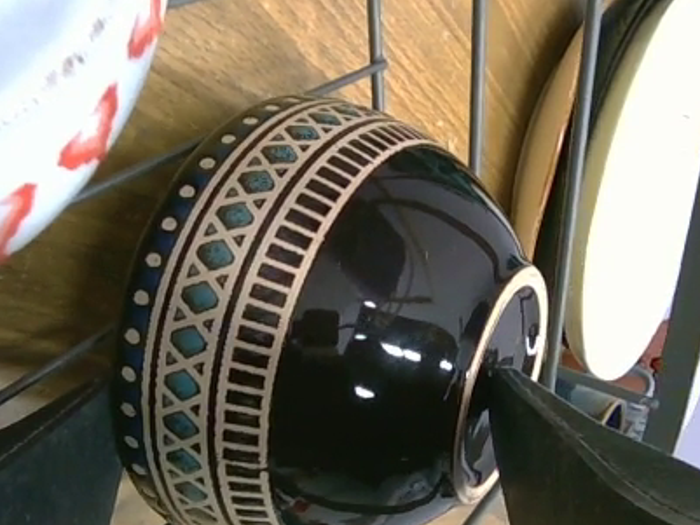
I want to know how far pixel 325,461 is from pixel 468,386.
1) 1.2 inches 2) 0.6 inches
1)
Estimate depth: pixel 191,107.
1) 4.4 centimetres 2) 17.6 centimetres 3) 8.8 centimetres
2)
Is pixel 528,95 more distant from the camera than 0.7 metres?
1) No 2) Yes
1)
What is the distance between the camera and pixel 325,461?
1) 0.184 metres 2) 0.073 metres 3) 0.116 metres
3)
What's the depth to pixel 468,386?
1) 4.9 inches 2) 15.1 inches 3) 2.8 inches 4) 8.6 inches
1)
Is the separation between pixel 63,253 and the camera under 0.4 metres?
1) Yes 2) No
1)
